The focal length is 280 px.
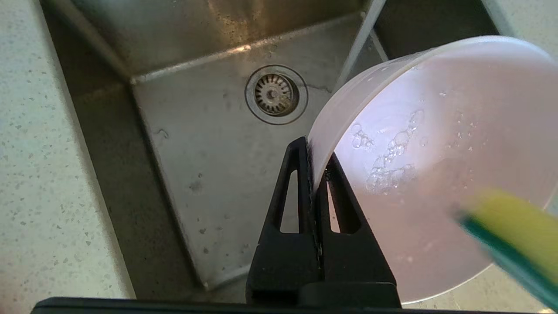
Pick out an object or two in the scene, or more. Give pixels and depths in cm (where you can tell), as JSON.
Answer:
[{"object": "round strainer drain", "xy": [275, 94], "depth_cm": 52.7}, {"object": "bowl", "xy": [436, 174], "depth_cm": 17.4}, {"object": "sponge", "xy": [514, 235]}]

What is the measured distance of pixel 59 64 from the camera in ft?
0.893

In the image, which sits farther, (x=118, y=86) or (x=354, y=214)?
(x=118, y=86)

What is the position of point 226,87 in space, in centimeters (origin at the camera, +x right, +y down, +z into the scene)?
(-9.8, -13.3, 51.5)

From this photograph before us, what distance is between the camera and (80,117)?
0.275 m

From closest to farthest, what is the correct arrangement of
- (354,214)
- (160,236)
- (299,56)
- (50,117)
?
1. (354,214)
2. (50,117)
3. (160,236)
4. (299,56)

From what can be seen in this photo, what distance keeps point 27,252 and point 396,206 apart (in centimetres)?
27.0

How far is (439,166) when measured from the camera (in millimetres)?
172

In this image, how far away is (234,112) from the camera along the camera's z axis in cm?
50.4

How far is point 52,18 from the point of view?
0.972 feet

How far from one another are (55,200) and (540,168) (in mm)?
331

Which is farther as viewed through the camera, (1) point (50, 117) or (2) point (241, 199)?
(2) point (241, 199)

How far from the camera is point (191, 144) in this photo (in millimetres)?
479

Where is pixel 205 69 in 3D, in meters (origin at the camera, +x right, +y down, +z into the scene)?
(-0.138, -0.167, 0.516)

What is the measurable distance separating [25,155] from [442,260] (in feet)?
1.041

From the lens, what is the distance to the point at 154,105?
1.605 ft

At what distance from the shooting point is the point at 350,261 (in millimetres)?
78

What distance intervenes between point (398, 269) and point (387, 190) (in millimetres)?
47
